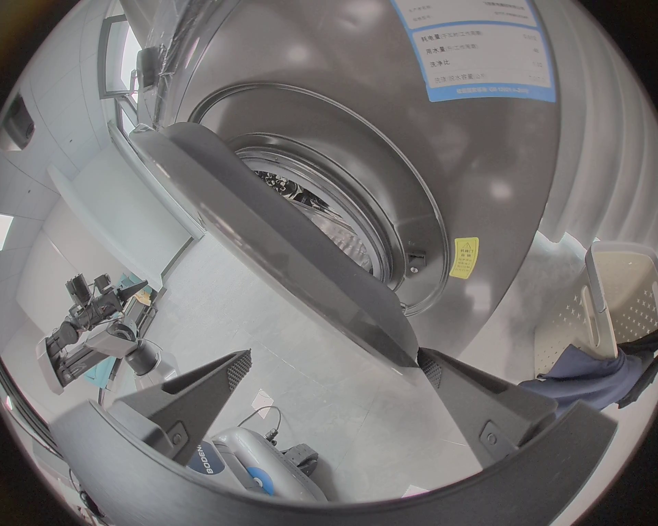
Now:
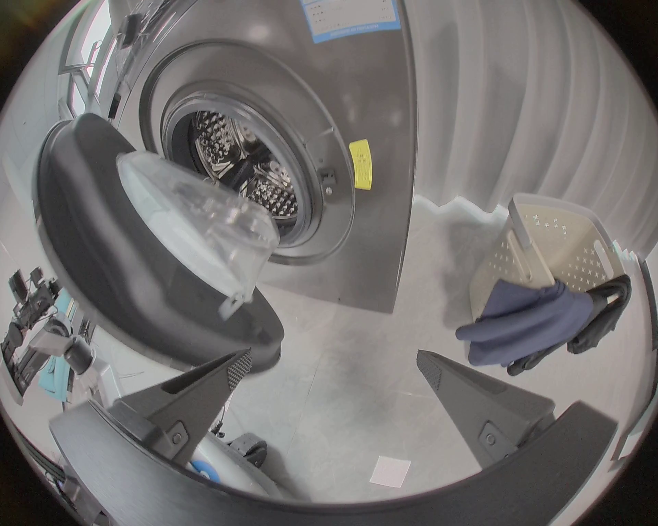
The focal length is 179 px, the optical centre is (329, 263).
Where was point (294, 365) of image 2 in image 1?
[346, 404]
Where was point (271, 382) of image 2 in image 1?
[321, 417]
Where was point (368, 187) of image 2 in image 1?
[465, 277]
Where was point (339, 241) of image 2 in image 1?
[414, 308]
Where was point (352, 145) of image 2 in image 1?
[458, 240]
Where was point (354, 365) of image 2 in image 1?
[407, 412]
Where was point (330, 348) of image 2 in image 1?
[385, 391]
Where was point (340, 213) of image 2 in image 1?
[423, 289]
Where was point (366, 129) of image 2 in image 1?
[479, 223]
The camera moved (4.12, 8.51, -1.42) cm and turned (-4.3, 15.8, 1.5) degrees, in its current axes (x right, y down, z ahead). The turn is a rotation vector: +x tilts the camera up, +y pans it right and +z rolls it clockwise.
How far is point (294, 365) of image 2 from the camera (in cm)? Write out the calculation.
Match in image 1: (346, 404)
Lens distortion: too large to triangulate
Estimated depth ≈ 52.4 cm
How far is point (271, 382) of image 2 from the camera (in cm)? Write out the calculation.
Match in image 1: (321, 417)
Lens distortion: too large to triangulate
Estimated depth ≈ 50.6 cm
